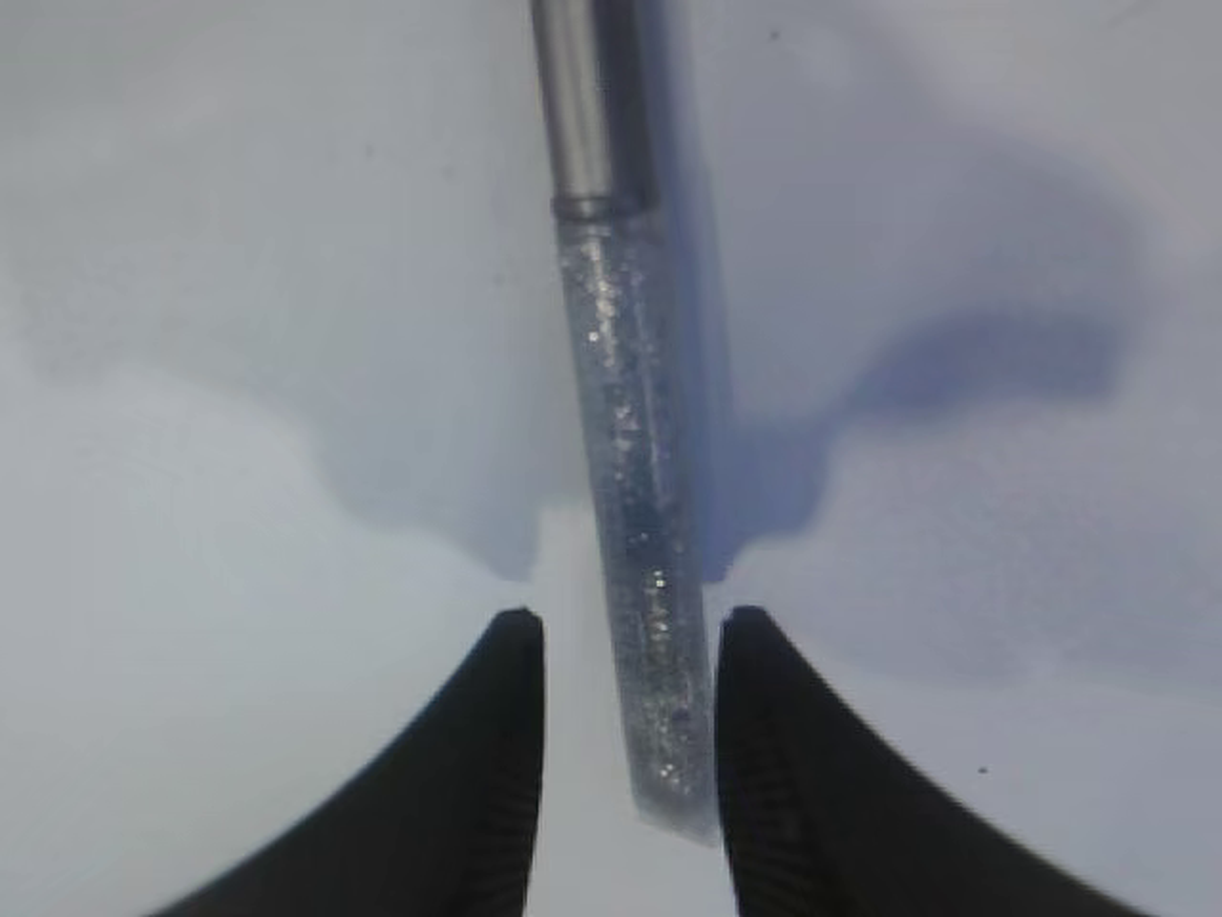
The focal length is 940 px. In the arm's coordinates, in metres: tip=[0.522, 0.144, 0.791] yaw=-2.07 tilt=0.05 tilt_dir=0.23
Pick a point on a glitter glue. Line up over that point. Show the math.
Glitter glue: at (640, 575)
Spot straight below the gripper: (632, 617)
Error right in the picture ≈ 0.001 m
Error up in the picture ≈ 0.007 m
Picture right, in the arm's axes = (cos(yaw), sin(yaw)) = (cos(-2.07), sin(-2.07)) = (-0.479, -0.878)
Picture up, in the arm's axes = (-sin(yaw), cos(yaw)) = (0.878, -0.479)
Move = error right * picture right + error up * picture up = 0.001 * (-0.479, -0.878) + 0.007 * (0.878, -0.479) = (0.006, -0.004) m
New position = tip + move = (0.522, 0.144) + (0.006, -0.004) = (0.528, 0.140) m
Distance to move = sqrt(0.006^2 + (-0.004)^2) = 0.007 m
Lined up before moving (within 0.02 m)? 0.007 < 0.02, so yes
